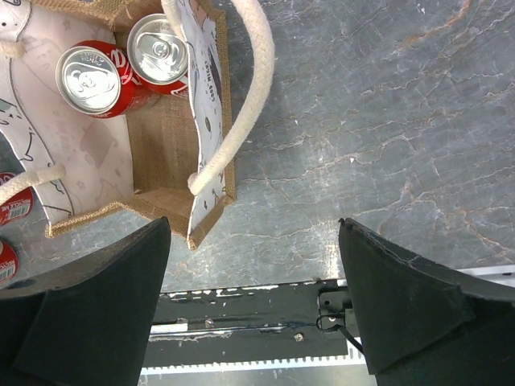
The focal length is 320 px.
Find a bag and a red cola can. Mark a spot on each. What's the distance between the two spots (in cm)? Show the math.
Bag: pixel (166, 140), depth ≈ 38.1 cm
Red cola can: pixel (99, 84), depth ≈ 26.0 cm
Difference in the image plane ≈ 3.4 cm
Depth difference = 38.1 - 26.0 = 12.1 cm
Total distance = √(difference in the image plane² + depth difference²) = √(3.4² + 12.1²) = 12.6 cm
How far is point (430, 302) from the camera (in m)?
0.07
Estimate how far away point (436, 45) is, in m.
0.34
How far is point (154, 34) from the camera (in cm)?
24.7
